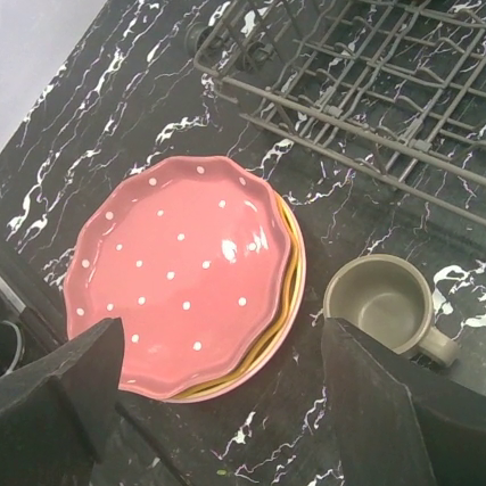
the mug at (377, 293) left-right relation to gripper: right
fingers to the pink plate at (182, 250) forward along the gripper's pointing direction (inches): 7.1
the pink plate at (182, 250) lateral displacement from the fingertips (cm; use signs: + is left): 2.6
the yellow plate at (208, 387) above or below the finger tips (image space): below
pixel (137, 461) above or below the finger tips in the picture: below
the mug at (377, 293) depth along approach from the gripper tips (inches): 4.9
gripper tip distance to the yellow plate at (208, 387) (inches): 8.7
